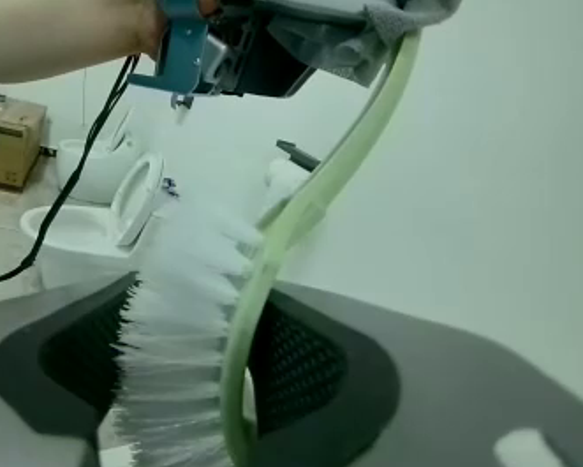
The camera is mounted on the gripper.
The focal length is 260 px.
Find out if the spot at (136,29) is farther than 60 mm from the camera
Yes.
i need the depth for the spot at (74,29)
~109 mm.
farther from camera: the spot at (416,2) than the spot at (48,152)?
No.
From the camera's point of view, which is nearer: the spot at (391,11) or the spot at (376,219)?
The spot at (391,11).
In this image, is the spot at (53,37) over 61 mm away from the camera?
Yes.
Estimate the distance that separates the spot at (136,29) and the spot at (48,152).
~2799 mm.
